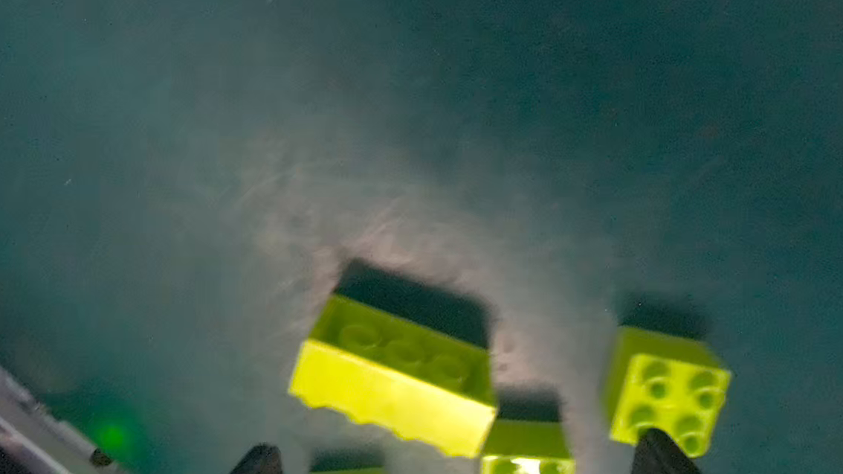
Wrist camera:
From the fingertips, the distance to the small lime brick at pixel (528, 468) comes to 10.0 centimetres.
